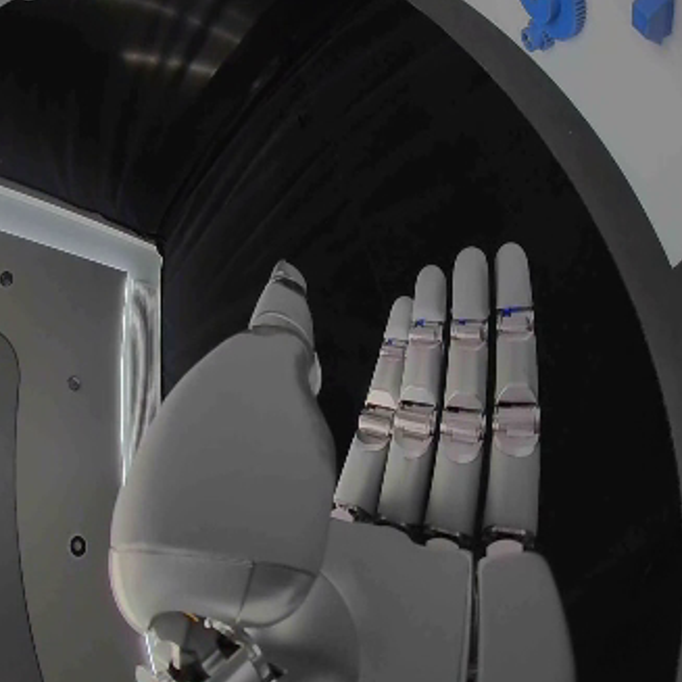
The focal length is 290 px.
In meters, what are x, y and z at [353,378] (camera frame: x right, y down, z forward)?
(0.028, 0.065, 0.625)

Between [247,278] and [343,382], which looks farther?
[247,278]

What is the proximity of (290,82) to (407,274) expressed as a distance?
33.09 inches

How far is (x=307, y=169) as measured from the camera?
79.8 cm

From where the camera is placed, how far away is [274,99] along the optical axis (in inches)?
38.27

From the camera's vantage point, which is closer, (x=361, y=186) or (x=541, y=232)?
(x=541, y=232)

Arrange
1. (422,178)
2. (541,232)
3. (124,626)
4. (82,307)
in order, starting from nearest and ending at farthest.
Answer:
(541,232) < (422,178) < (124,626) < (82,307)

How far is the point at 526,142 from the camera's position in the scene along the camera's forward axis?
1.478ft

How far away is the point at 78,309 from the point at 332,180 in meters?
1.35

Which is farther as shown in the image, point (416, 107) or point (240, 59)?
point (240, 59)

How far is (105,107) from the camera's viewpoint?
2.646 feet

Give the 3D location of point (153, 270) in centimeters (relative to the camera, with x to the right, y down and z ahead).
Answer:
(-108.9, -34.5, 141.5)

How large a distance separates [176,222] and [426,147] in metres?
1.39

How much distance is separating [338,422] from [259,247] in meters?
0.54

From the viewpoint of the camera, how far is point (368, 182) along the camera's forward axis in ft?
2.18

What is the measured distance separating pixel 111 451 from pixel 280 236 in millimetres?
1123

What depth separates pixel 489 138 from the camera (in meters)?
0.50

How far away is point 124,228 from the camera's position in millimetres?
1318

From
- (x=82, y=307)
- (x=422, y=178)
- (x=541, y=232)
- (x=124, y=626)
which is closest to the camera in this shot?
(x=541, y=232)

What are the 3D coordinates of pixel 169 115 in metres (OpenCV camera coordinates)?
(-0.740, -0.813, 0.969)

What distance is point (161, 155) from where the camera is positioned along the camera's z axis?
43.12 inches

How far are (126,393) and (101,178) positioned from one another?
90.9 cm

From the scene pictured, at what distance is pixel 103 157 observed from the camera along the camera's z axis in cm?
97.0
